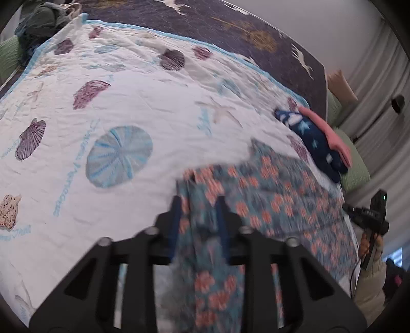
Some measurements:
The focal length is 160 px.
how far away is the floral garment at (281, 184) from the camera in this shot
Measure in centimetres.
25.7 cm.
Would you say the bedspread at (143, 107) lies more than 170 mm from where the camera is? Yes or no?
Yes.
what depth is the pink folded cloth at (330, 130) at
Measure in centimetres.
35.8 cm.
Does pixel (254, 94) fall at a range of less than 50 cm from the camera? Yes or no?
No.
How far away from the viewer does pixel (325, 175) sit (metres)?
0.381 m.
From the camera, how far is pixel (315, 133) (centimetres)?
39.8 cm.
